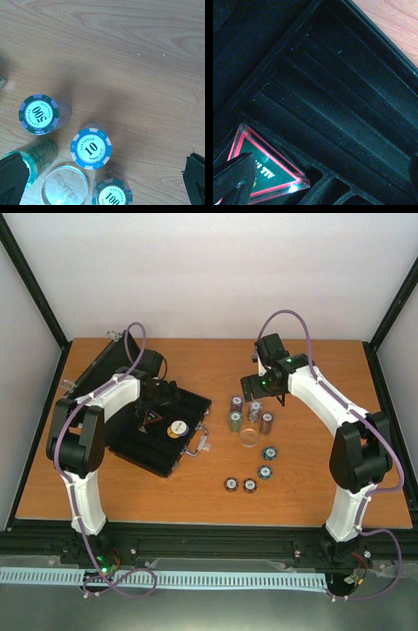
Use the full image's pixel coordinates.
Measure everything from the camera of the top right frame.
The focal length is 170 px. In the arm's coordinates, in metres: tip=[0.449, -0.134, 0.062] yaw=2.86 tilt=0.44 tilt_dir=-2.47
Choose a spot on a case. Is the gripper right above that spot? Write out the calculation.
Case: at (337, 110)
Going straight down, the gripper lands at: (319, 142)
Error right in the picture ≈ 0.015 m
Error up in the picture ≈ 0.025 m
Picture right, in the arm's axes = (cos(yaw), sin(yaw)) = (cos(2.86), sin(2.86)) = (-0.961, 0.278)
Picture up, in the arm's axes = (-sin(yaw), cos(yaw)) = (-0.278, -0.961)
Move = error right × picture right + error up × picture up = 0.015 × (-0.961, 0.278) + 0.025 × (-0.278, -0.961) = (-0.021, -0.020) m
Target = tip + move = (0.449, -0.134) + (-0.021, -0.020) = (0.428, -0.154) m
Distance to move = √((-0.021)² + (-0.020)²) = 0.029 m
Lined up (within 0.02 m)? 0.029 ≥ 0.02, so no
